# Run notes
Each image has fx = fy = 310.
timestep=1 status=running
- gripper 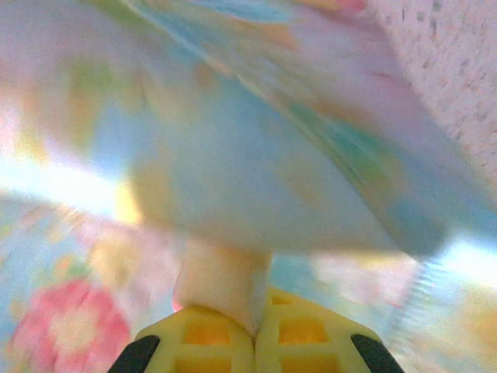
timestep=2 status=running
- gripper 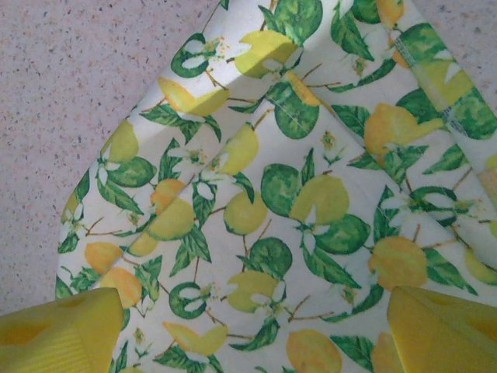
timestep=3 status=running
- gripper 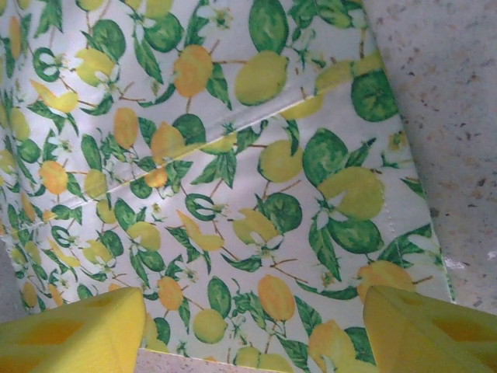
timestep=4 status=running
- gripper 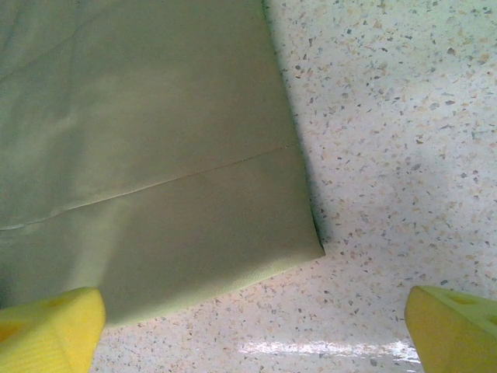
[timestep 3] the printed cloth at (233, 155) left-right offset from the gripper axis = left: 9 mm
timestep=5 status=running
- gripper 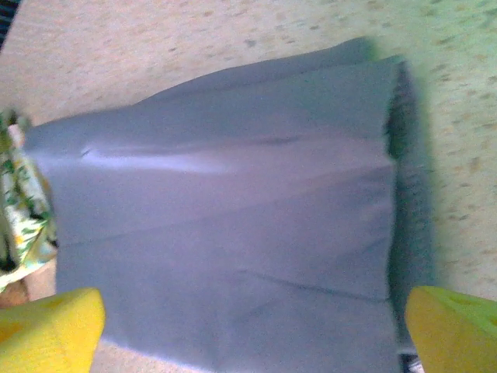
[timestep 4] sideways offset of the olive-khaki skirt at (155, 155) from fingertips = left: 75 mm
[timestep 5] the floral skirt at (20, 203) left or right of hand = left
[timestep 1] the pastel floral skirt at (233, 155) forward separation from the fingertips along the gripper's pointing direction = 64 mm
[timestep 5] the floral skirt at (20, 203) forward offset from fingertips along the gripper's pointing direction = 248 mm
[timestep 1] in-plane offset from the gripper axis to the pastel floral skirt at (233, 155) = left: 9 mm; up: 24 mm
